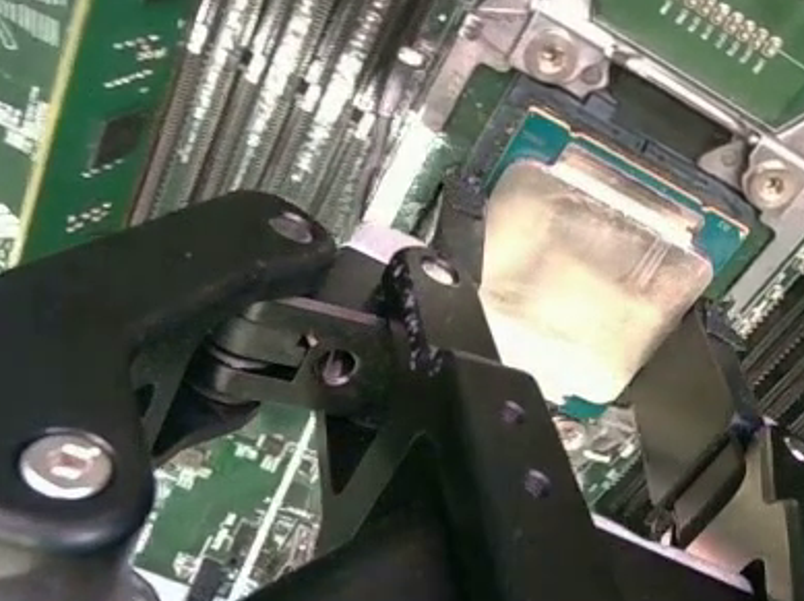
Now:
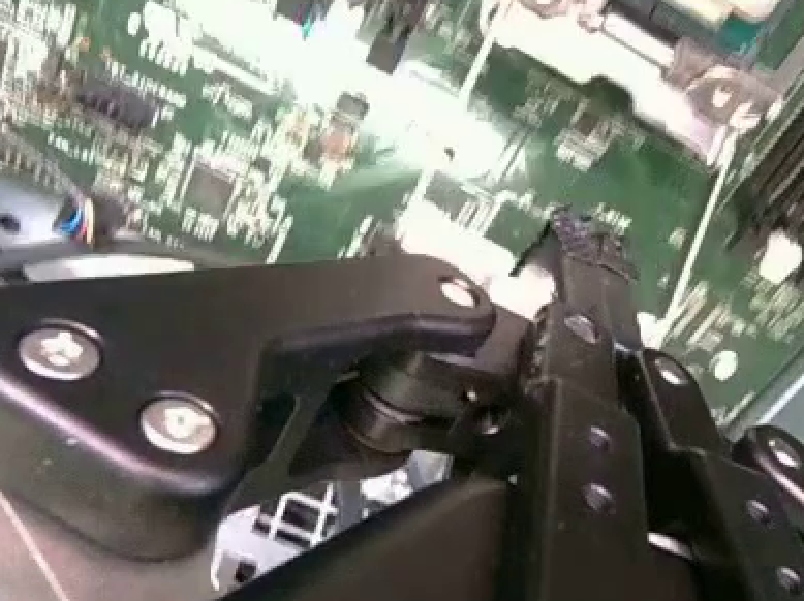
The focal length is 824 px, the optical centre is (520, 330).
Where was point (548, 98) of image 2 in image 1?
hidden
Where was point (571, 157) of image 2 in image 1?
hidden
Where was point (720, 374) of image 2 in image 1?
out of view
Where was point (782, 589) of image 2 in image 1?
on the gripper
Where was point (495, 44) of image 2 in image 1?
hidden
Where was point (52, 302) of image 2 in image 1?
on the gripper
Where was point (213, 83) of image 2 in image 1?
hidden
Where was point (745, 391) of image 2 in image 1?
out of view
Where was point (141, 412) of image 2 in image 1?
on the gripper
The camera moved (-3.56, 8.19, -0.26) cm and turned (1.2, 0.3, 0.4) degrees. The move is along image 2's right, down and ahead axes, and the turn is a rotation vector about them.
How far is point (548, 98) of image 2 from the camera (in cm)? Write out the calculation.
Same point in image 1: hidden, so can't triangulate
Depth by eye ~ 19.4 cm
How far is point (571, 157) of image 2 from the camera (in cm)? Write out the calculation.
Same point in image 1: hidden, so can't triangulate
Depth by eye ~ 20.2 cm
